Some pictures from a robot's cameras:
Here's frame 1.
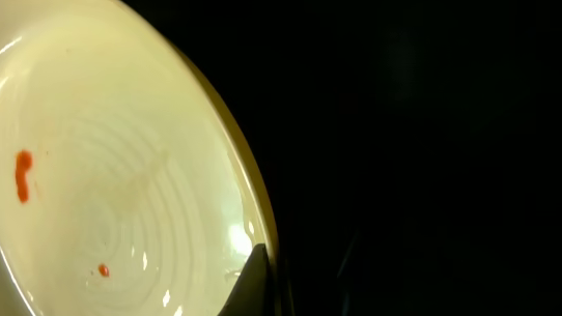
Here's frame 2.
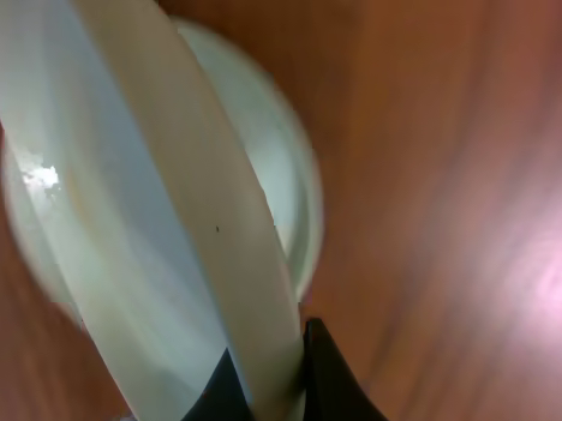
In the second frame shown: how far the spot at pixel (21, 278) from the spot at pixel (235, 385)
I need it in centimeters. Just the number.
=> 27.0
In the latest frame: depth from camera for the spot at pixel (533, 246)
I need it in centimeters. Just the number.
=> 17.4
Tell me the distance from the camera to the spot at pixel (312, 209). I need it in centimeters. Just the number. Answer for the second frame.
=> 19.5
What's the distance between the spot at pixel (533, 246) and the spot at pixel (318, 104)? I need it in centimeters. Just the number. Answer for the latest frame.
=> 11.5
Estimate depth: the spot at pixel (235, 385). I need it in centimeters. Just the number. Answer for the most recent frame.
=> 6.5
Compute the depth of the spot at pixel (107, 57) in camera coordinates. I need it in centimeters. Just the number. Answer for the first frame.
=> 12.7
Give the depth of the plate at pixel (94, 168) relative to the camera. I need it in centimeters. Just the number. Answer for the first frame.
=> 14.1
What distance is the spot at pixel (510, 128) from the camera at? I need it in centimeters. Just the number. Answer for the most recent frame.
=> 16.5
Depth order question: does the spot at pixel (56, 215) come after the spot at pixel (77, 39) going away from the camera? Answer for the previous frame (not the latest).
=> yes
